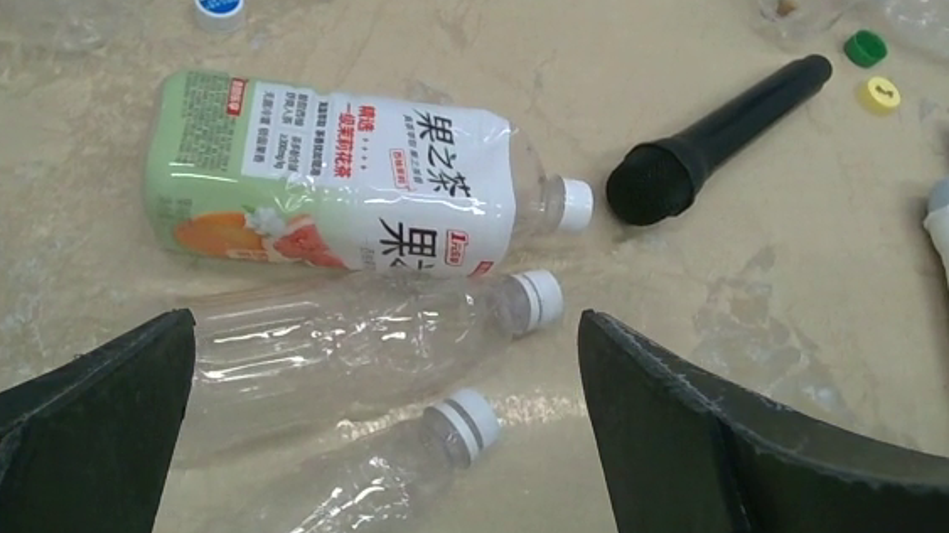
Question: Which way would a fan aimed from the bottle at column 265, row 169 at the ribbed white cap at column 575, row 218 push the air, right or left as seen by the camera?
Answer: Right.

Question: Does a push to the right in the image carry the bottle at column 265, row 169 away from or toward the ribbed white cap at column 575, row 218?
Answer: Toward.

